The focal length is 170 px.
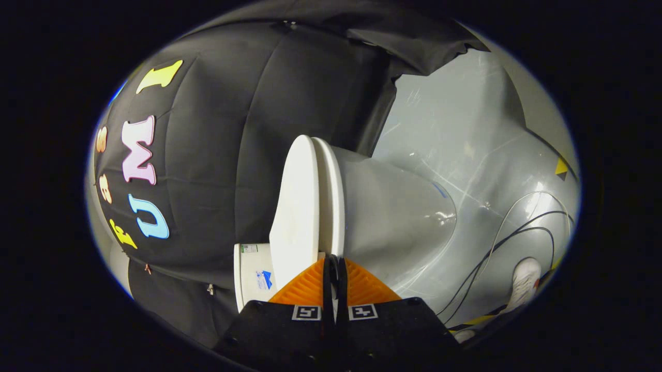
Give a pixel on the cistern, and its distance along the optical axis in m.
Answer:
(254, 276), 0.435 m

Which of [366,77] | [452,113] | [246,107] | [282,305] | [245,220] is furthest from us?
[245,220]

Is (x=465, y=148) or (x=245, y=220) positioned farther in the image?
(x=245, y=220)

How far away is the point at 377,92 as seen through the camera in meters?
0.643

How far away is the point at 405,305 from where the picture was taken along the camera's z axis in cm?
6.3

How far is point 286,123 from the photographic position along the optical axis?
0.595 meters

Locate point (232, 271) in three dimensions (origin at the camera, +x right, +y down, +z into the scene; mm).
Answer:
(-695, 612, 874)

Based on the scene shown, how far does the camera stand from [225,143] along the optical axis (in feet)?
1.761

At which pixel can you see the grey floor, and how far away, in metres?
[465,128], 0.362 metres

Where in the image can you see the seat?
[333,202]

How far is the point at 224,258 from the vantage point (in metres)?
0.796

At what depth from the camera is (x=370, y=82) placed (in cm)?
60.4

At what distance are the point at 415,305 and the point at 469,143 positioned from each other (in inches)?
20.00

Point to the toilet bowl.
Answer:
[398,216]

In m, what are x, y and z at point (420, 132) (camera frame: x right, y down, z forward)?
(0.302, -0.246, 0.513)

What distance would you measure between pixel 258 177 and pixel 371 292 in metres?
0.691

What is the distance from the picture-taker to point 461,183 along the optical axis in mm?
374

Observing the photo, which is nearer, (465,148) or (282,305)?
(282,305)

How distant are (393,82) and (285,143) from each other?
2.043 ft

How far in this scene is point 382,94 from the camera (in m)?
0.655

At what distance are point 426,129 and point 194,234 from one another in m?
1.200
